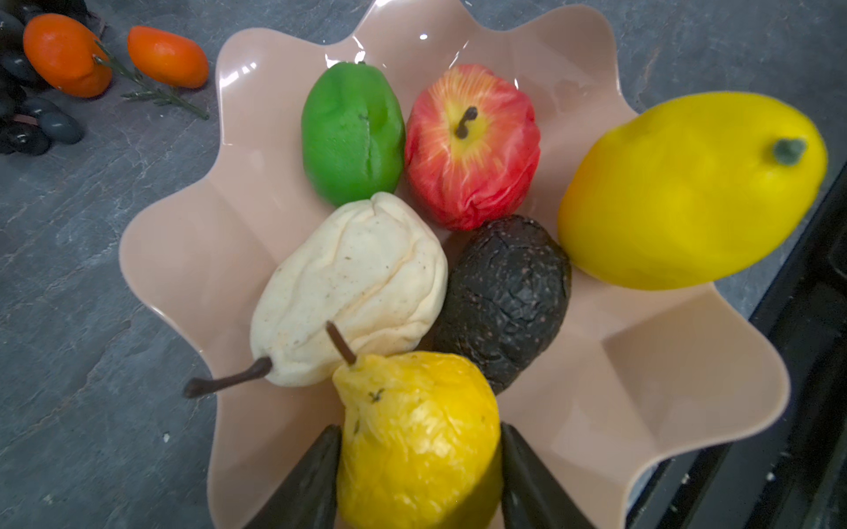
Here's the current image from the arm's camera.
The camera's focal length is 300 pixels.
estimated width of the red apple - 2.4 inches
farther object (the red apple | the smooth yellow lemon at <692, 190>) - the red apple
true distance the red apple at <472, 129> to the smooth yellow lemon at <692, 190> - 3.2 inches
